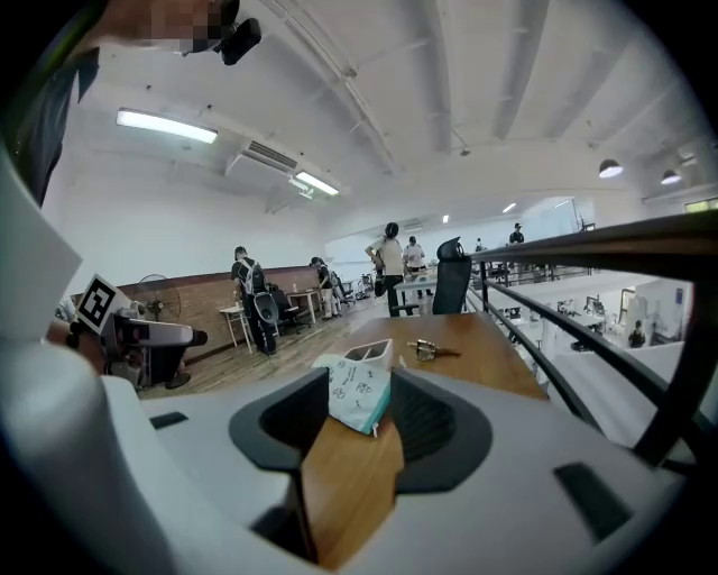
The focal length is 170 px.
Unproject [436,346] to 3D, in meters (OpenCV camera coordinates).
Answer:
(0.248, 0.198, 0.488)

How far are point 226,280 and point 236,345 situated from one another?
4.067 ft

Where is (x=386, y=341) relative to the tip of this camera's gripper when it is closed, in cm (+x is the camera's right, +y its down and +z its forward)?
(7.8, 9.5, 30.7)

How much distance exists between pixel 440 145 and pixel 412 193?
131.2cm

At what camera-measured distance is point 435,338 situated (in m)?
0.544

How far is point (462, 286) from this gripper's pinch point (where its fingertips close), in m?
1.090

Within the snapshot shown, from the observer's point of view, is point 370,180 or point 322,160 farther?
point 370,180

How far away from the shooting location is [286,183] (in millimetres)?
2620

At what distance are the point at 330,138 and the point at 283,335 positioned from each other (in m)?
3.773

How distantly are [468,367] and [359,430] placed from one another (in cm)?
29.3

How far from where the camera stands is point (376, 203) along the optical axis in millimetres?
4170

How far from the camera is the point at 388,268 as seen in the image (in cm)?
233.1

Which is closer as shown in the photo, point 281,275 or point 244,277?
point 244,277

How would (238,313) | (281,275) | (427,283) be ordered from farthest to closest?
(281,275) → (238,313) → (427,283)

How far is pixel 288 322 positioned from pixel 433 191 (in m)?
4.493

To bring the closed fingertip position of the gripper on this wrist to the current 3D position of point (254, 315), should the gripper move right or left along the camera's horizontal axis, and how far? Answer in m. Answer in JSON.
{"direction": "left", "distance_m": 1.581}

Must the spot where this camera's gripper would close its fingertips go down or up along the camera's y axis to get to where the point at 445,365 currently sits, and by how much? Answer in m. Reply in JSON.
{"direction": "down", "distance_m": 0.156}

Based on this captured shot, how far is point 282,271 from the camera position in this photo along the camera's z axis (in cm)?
380.7

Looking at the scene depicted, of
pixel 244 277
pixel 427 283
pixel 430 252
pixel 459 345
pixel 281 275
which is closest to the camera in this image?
pixel 459 345

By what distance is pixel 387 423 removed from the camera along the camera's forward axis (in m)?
0.245

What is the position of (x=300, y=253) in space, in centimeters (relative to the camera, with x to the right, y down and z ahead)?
(-155.6, -81.8, 431.6)

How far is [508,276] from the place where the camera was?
344.3cm

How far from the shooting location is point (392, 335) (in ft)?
2.147

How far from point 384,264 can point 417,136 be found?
2.838 m

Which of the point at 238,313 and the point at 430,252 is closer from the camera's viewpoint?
the point at 238,313

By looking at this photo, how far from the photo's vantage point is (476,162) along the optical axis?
9.585 feet

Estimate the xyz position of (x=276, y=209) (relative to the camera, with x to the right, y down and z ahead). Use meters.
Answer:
(-1.889, -1.717, 3.484)
